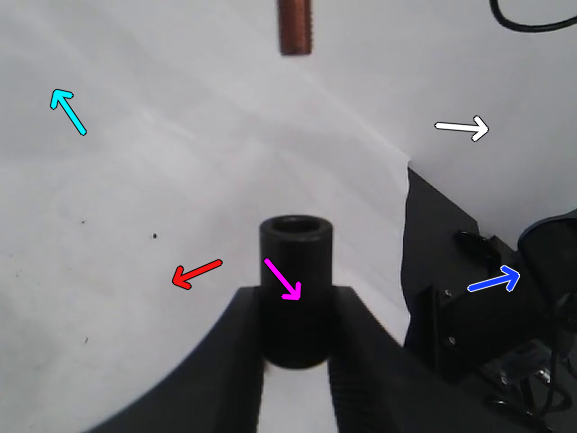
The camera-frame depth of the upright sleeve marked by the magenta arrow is 10.5 cm.
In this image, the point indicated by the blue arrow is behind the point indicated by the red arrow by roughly 9.9 cm.
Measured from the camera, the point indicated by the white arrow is 65.8 cm away.
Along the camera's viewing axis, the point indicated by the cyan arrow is 35.7 cm out.
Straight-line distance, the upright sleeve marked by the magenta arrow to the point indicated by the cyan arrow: 33.2 cm.
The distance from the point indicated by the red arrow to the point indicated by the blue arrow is 29.9 cm.
